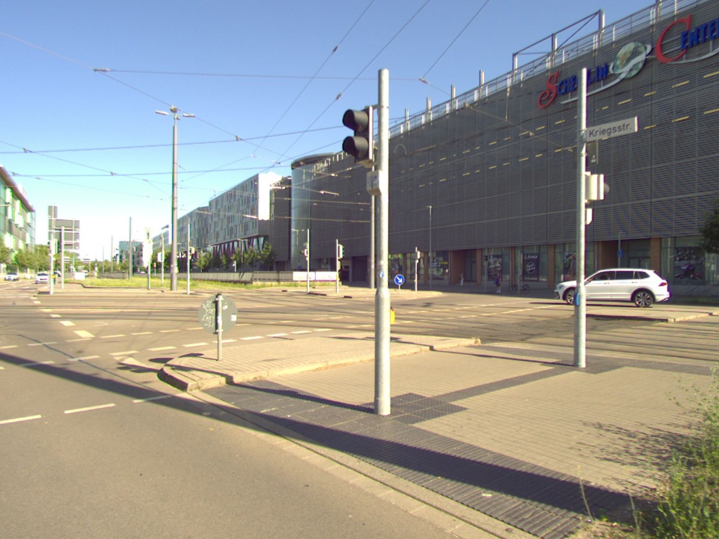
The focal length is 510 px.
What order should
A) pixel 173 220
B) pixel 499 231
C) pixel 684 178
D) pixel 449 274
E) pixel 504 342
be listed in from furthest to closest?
pixel 449 274, pixel 499 231, pixel 684 178, pixel 173 220, pixel 504 342

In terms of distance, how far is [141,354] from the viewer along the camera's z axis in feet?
30.8

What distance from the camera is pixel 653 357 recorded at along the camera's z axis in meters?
8.55

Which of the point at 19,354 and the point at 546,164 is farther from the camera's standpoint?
the point at 546,164

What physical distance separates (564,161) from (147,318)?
44.1 m

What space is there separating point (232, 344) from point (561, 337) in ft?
23.8

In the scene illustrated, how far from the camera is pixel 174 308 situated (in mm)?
21329

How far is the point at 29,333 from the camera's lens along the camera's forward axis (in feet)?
40.9

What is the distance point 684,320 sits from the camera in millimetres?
15576

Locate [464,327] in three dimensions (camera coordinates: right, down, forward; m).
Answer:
(2.90, 1.54, 13.96)

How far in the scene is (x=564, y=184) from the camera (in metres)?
49.8

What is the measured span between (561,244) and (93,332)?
46681 millimetres

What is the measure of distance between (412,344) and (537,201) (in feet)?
155

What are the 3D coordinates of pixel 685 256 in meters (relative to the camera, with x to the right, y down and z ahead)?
(25.66, -1.03, 39.79)

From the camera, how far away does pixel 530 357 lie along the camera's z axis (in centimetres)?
820

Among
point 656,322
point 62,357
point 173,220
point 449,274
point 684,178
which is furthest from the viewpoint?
point 449,274

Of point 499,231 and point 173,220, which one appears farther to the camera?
point 499,231

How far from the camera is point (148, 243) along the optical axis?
36467mm

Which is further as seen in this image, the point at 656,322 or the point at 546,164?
the point at 546,164

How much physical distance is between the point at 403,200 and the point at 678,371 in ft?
225

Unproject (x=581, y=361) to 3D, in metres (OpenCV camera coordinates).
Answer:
(3.36, 1.35, 7.66)

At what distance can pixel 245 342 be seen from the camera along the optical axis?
10761 mm

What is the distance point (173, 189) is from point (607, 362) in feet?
110
